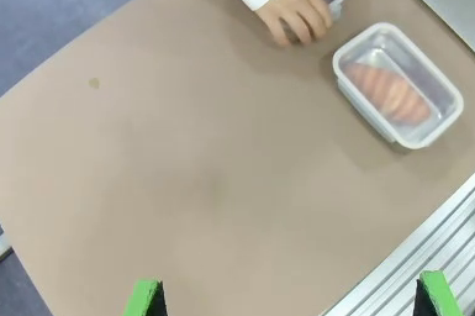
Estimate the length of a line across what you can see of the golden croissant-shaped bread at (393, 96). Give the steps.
Actual span ≈ 13.1 cm
Endpoints: (361, 64), (419, 122)
Apparent span = √((419 - 361)² + (122 - 64)²) = 82 px
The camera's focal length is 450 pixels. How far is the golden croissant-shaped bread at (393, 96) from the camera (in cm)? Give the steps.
Depth = focal length × actual span / apparent span = 450 × 13.1 / 82 = 71.9 cm
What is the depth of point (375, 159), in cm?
66.6
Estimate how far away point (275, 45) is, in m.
0.71
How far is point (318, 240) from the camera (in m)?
0.63
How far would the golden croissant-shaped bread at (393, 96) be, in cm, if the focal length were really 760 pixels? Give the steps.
Depth = focal length × actual span / apparent span = 760 × 13.1 / 82 = 121.4 cm
